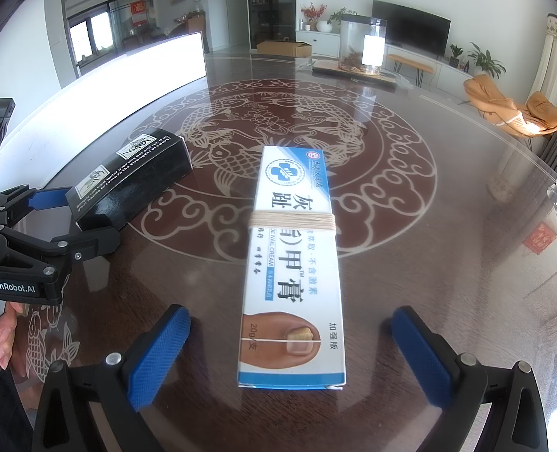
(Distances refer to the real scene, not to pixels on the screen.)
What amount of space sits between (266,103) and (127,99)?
224 millimetres

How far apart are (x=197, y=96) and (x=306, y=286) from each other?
0.337 meters

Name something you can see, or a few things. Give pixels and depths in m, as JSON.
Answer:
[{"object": "blue-and-white nail cream box", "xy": [293, 267], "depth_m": 0.100}]

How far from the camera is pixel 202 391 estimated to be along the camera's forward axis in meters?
0.085

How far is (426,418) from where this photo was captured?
67 mm

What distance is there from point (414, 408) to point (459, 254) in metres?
0.102

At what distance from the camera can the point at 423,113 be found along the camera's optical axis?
0.264 m

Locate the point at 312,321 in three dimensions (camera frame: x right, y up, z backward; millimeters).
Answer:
(13, -36, -85)

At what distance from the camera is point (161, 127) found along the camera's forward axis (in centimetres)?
24.6

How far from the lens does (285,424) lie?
0.248 feet

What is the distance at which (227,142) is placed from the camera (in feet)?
0.684

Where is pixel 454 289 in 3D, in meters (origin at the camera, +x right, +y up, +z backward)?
(0.104, -0.037, -0.109)

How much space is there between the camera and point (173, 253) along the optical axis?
134 mm

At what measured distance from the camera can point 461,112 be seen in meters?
0.298

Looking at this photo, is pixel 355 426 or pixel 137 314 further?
pixel 137 314

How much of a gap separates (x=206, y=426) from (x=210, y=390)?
19 mm

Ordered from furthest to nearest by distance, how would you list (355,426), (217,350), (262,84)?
(262,84) → (217,350) → (355,426)

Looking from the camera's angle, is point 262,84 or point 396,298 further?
point 262,84
